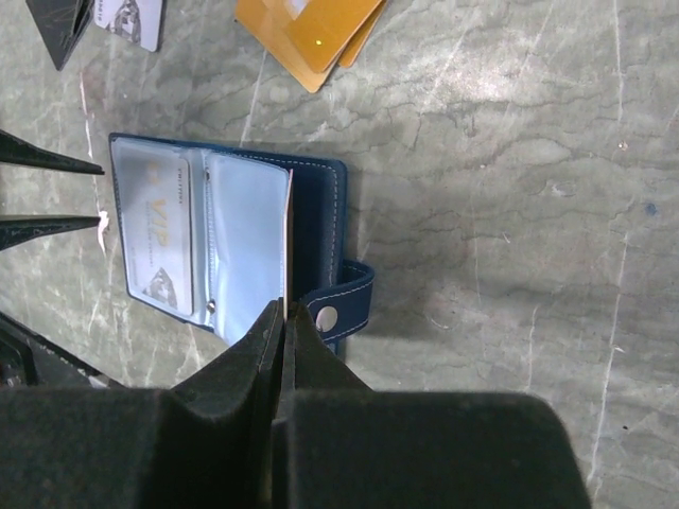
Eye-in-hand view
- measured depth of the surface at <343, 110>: 17.8 centimetres.
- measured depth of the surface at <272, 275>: 19.2 centimetres.
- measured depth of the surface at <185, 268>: 23.9 centimetres.
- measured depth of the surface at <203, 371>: 8.7 centimetres.
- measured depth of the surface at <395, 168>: 17.3 centimetres.
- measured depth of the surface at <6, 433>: 3.0 centimetres.
